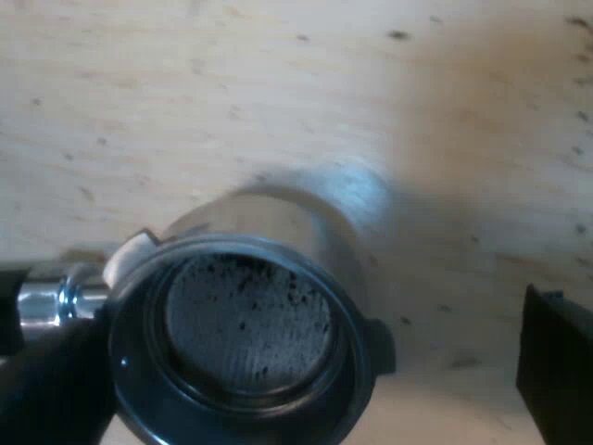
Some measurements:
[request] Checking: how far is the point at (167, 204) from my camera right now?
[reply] 16 cm
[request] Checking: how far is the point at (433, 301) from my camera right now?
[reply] 15 cm
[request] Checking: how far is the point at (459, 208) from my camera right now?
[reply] 15 cm
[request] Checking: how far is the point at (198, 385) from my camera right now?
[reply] 12 cm
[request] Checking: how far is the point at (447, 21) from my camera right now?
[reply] 14 cm
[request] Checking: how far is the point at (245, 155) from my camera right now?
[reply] 15 cm
